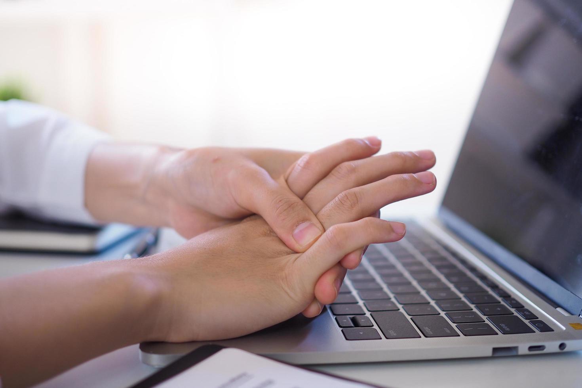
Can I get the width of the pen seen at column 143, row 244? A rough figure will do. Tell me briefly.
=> Around 10 mm across.
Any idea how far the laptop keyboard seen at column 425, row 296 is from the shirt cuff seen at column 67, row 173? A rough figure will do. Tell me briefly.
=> 313 mm or so.
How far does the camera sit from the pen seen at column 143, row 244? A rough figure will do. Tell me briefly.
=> Around 491 mm.
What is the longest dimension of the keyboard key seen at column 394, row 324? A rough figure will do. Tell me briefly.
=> Estimated 27 mm.
